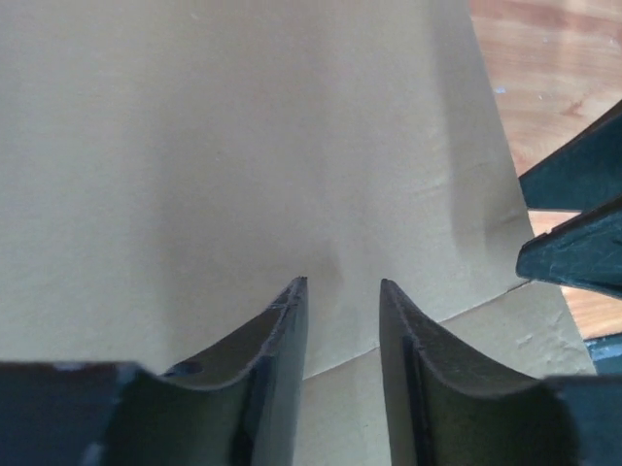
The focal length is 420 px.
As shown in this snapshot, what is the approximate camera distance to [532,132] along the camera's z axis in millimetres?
305

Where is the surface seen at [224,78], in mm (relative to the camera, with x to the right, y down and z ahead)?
(-33, -59, 165)

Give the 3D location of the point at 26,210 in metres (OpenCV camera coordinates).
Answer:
(-0.094, -0.008, 0.147)

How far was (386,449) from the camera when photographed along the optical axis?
16.5cm

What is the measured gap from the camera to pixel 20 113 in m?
0.15

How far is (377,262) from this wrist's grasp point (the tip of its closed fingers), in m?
0.03

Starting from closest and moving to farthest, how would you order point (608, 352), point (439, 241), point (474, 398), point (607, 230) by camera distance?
point (474, 398) < point (607, 230) < point (439, 241) < point (608, 352)

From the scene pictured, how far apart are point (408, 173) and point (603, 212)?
0.248 feet

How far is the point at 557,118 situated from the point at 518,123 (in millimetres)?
39

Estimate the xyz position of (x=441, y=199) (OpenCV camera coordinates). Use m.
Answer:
(0.058, -0.015, 0.183)

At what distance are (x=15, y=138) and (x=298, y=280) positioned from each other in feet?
0.34

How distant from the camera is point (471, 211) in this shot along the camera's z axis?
0.19 metres

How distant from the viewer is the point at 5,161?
0.15 metres

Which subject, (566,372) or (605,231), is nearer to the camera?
(605,231)

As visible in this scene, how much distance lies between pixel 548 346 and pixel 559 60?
0.23 metres

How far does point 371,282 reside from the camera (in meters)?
0.17

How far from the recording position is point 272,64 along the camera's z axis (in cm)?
17.0

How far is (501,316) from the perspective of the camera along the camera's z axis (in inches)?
7.26

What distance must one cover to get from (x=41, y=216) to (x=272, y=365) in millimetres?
113

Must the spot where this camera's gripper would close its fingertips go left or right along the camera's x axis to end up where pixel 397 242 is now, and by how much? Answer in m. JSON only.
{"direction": "right", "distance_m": 0.025}

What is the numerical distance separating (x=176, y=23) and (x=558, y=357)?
0.22 m

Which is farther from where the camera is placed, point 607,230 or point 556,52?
point 556,52

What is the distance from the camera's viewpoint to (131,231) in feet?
0.51

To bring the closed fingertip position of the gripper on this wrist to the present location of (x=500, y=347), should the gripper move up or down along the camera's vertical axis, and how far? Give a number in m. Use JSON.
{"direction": "down", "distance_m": 0.033}

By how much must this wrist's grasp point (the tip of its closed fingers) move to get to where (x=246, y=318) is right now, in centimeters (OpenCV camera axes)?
(-3.6, 1.4, 1.3)

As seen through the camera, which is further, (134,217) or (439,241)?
(439,241)

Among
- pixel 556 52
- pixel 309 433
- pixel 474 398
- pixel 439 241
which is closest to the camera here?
pixel 474 398
